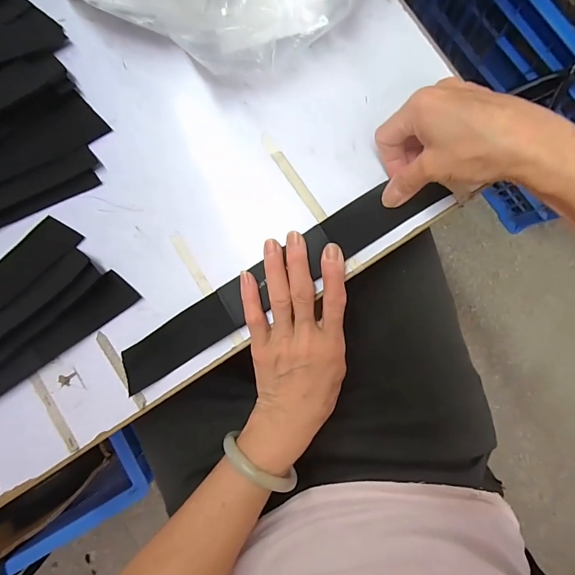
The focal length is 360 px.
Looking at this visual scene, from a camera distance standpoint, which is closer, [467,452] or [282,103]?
[282,103]

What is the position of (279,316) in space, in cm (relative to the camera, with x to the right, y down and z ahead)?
(-0.6, 2.3, 29.3)

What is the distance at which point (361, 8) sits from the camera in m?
0.302

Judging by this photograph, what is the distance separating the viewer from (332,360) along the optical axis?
0.296m

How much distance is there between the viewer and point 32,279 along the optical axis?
31.6 cm

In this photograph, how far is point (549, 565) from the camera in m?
0.932

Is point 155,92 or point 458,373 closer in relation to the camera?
point 155,92

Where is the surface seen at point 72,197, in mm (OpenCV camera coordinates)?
(-197, -83, 321)

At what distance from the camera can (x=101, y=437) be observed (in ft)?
1.048

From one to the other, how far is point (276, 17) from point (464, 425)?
406 millimetres

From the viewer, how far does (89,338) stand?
31.7cm

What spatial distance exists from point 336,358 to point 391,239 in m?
0.110

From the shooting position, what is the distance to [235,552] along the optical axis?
283mm

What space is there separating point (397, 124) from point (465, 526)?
32.6 cm

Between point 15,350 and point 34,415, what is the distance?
3.10 inches

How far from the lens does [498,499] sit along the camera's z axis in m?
0.339

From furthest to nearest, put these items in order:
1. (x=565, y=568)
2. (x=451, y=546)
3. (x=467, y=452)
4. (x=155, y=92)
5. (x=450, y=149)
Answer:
(x=565, y=568), (x=467, y=452), (x=155, y=92), (x=451, y=546), (x=450, y=149)

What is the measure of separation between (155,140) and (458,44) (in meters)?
0.747

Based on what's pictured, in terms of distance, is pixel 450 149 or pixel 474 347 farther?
pixel 474 347

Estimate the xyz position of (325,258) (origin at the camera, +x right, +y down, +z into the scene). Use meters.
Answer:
(0.032, -0.024, 0.294)

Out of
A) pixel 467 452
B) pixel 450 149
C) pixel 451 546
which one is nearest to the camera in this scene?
pixel 450 149

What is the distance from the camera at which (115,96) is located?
1.053 feet

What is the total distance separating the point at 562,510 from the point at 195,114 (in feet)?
4.139
